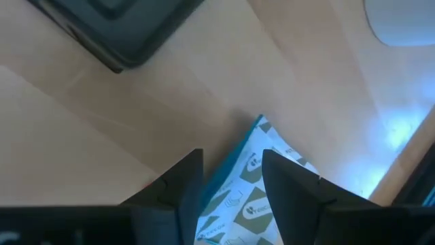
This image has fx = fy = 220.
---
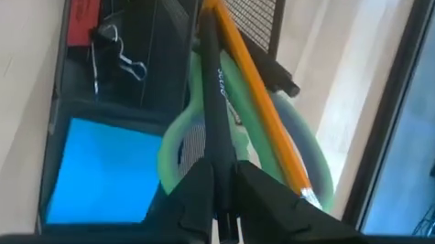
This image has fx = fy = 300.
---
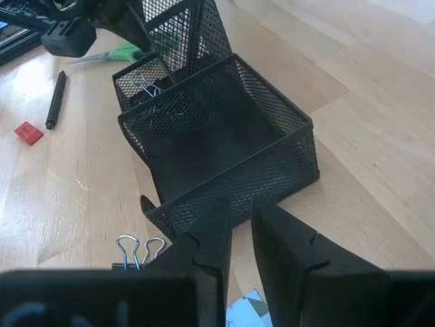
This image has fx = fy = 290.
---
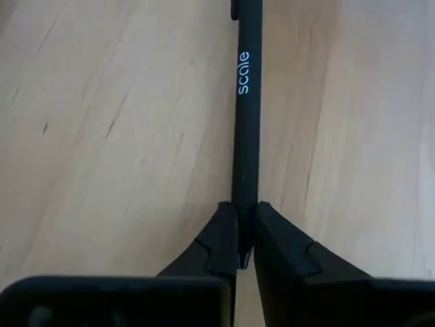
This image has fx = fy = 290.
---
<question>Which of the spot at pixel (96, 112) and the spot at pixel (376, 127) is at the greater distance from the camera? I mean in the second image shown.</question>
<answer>the spot at pixel (376, 127)</answer>
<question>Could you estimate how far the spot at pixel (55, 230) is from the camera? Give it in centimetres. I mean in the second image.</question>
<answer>19.5cm</answer>
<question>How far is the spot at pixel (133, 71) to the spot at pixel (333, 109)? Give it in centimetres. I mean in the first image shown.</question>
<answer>13.1cm</answer>
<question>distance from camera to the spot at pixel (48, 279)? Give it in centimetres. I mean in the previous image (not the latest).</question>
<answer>3.4cm</answer>
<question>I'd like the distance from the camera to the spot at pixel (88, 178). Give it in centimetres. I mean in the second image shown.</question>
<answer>20.1cm</answer>
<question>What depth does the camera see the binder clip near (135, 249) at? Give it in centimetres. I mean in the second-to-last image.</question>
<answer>20.7cm</answer>
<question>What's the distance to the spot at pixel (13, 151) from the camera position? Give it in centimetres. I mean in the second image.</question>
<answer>18.5cm</answer>
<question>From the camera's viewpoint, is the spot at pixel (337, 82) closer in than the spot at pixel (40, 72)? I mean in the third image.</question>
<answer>yes</answer>
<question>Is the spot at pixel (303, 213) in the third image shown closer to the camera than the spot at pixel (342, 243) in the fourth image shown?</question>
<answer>no</answer>
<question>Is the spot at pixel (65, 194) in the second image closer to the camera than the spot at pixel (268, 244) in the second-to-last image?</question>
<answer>no</answer>
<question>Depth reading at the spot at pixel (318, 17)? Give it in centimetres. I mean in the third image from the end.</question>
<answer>33.2cm</answer>
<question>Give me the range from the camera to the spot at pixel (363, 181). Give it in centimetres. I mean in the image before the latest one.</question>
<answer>18.2cm</answer>
